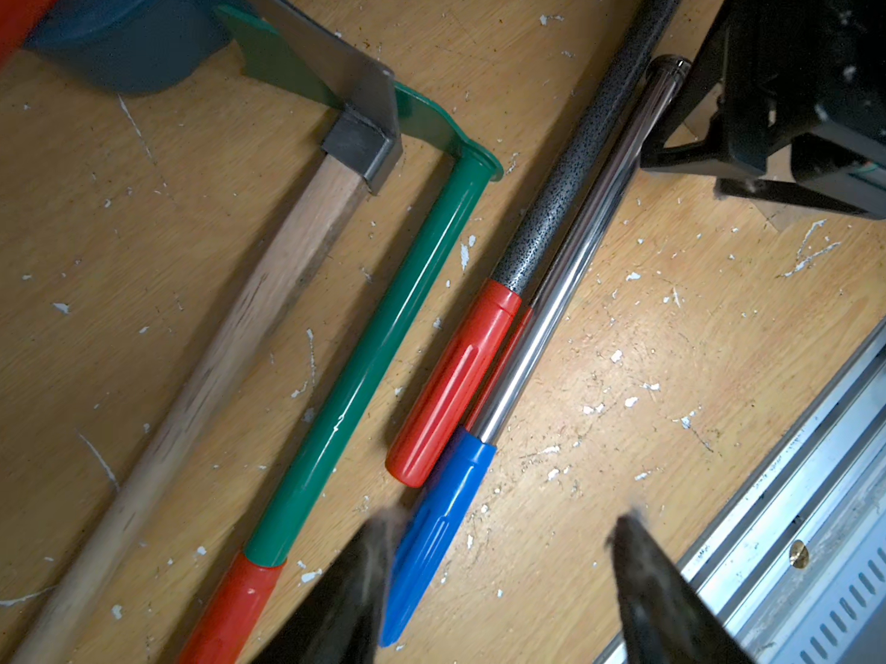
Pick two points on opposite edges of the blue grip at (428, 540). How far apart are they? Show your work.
True span ≈ 2.4 cm
Edge pixels: (407, 529), (447, 550)
Apparent span = √((447 − 407)² + (550 − 529)²) = 45 px
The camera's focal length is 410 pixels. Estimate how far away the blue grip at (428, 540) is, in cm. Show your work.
Depth = focal length × true span ÷ apparent span = 410 × 2.4 ÷ 45 = 21.9 cm
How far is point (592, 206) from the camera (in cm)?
23.8
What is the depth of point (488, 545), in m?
0.246
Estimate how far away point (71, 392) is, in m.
0.207
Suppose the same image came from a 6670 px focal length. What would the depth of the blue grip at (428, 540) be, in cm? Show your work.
Depth = focal length × true span ÷ apparent span = 6670 × 2.4 ÷ 45 = 355.7 cm
